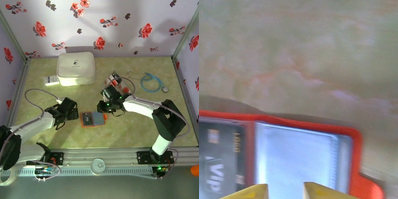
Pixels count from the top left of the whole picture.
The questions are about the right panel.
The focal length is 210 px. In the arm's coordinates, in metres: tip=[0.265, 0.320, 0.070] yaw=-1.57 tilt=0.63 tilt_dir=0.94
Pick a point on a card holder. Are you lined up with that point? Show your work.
Card holder: pixel (296, 155)
Where the gripper would land if lowered straight down: (322, 163)
Gap right in the image: about -0.018 m
Gap up in the image: about 0.003 m
Image right, in the arm's axes = (cos(yaw), sin(yaw)) = (cos(-1.57), sin(-1.57)) = (0.001, -1.000)
Image up, in the arm's axes = (-sin(yaw), cos(yaw)) = (1.000, 0.001)
Move = gap right * image right + gap up * image up = -0.018 * (0.001, -1.000) + 0.003 * (1.000, 0.001) = (0.003, 0.018) m
Target = tip + move = (0.265, 0.320) + (0.003, 0.018) = (0.268, 0.338) m
Distance to move = sqrt(0.003^2 + 0.018^2) = 0.018 m
Lined up (within 0.02 m)? 0.018 < 0.02, so yes
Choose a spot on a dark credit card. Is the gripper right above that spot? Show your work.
Dark credit card: pixel (214, 159)
Where the gripper would land if lowered straight down: (322, 163)
Gap right in the image: about -0.087 m
Gap up in the image: about -0.007 m
Image right, in the arm's axes = (cos(yaw), sin(yaw)) = (cos(-1.57), sin(-1.57)) = (0.001, -1.000)
Image up, in the arm's axes = (-sin(yaw), cos(yaw)) = (1.000, 0.001)
Move = gap right * image right + gap up * image up = -0.087 * (0.001, -1.000) + (-0.007) * (1.000, 0.001) = (-0.007, 0.087) m
Target = tip + move = (0.265, 0.320) + (-0.007, 0.087) = (0.258, 0.407) m
Distance to move = sqrt((-0.007)^2 + 0.087^2) = 0.087 m
Lined up (within 0.02 m)? 0.087 >= 0.02, so no
